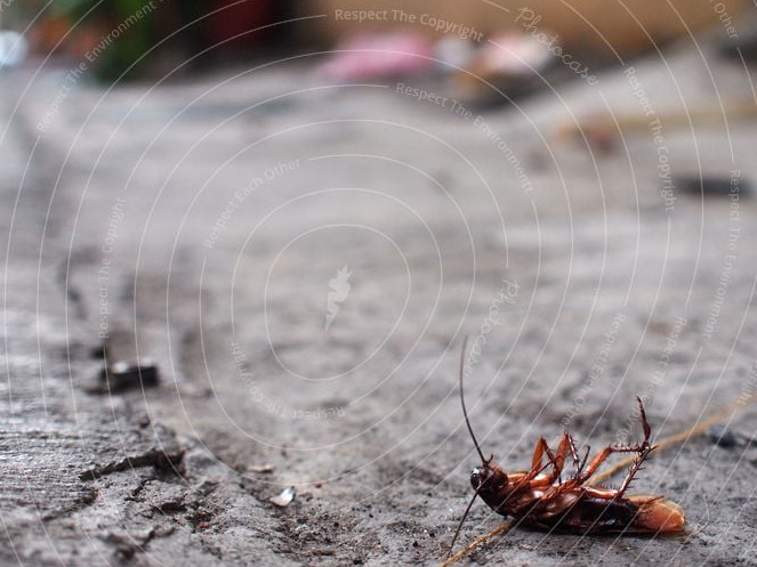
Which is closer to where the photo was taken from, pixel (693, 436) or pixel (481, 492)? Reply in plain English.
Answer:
Of pixel (693, 436) and pixel (481, 492), the one in front from the camera's view is pixel (481, 492).
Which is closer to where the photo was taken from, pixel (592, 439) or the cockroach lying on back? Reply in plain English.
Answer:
Of pixel (592, 439) and the cockroach lying on back, the one in front from the camera's view is the cockroach lying on back.
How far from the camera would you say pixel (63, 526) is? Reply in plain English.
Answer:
Pixel (63, 526) has a depth from the camera of 22.0 cm.
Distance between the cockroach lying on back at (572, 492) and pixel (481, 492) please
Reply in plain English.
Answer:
The straight-line distance between the cockroach lying on back at (572, 492) and pixel (481, 492) is 1.5 cm.
